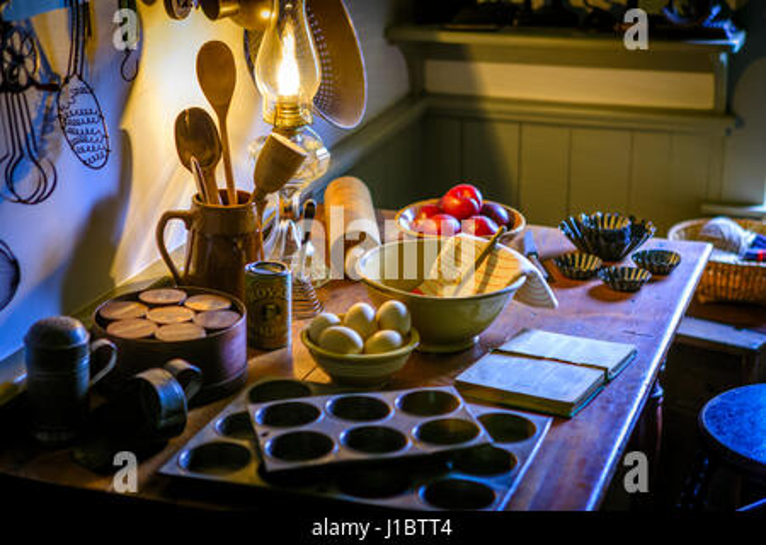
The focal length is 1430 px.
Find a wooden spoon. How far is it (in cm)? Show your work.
Position in the image: (220, 96)
Edges: (213, 41), (232, 203)
Apparent span = √((232 - 213)² + (203 - 41)²) = 163 px
Real span ≈ 19.7 cm
Distance = focal length × real span / apparent span = 1430 × 19.7 / 163 = 172.8 cm
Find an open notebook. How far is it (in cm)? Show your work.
Position in the image: (545, 372)
Edges: (457, 382), (632, 360)
Apparent span = √((632 - 457)² + (382 - 360)²) = 176 px
Real span ≈ 19.7 cm
Distance = focal length × real span / apparent span = 1430 × 19.7 / 176 = 160.1 cm
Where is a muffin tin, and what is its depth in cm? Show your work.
Position in the image: (378, 472)
Edges: (184, 445), (531, 458)
Apparent span = √((531 - 184)² + (458 - 445)²) = 347 px
Real span ≈ 34.1 cm
Distance = focal length × real span / apparent span = 1430 × 34.1 / 347 = 140.5 cm
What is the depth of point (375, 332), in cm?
157.7
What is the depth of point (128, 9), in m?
1.69
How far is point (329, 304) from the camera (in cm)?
180.1
